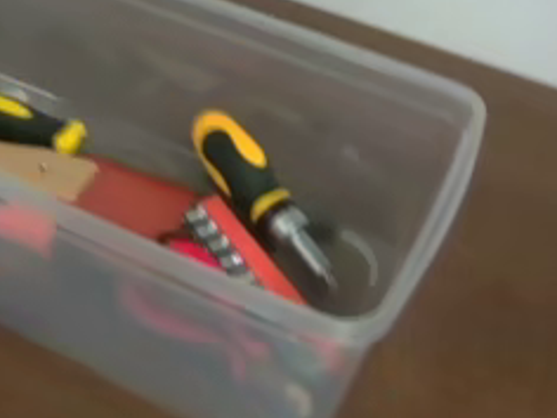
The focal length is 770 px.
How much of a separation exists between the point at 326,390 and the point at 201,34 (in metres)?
0.222

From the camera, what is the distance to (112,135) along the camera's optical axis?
461 mm

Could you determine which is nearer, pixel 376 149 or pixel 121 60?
pixel 376 149

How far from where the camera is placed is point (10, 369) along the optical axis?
12.83 inches

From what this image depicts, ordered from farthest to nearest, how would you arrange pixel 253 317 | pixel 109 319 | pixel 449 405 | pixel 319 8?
1. pixel 319 8
2. pixel 449 405
3. pixel 109 319
4. pixel 253 317

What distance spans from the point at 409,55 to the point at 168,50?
258 mm

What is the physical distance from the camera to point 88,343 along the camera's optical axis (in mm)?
317

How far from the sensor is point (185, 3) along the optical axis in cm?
41.0

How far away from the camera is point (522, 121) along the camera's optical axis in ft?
1.870

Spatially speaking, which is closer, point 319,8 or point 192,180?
point 192,180

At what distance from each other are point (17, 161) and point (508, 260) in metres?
0.278

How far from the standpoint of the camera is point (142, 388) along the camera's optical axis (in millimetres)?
322

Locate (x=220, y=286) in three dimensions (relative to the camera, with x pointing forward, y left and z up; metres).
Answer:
(0.255, 0.019, -0.025)

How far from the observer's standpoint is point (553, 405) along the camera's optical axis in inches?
14.42

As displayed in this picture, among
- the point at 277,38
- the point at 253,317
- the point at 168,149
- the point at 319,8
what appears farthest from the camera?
the point at 319,8

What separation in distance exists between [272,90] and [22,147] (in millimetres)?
142

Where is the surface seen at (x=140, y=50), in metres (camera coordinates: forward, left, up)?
(0.439, 0.081, 0.092)

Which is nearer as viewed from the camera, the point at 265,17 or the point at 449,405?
the point at 449,405

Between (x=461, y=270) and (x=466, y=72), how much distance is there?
24.3cm

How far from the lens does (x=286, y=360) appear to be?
0.866ft

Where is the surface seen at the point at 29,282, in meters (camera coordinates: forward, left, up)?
(0.308, 0.101, -0.029)

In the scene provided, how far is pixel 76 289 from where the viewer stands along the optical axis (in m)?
0.294

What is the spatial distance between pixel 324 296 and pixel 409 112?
0.102 metres
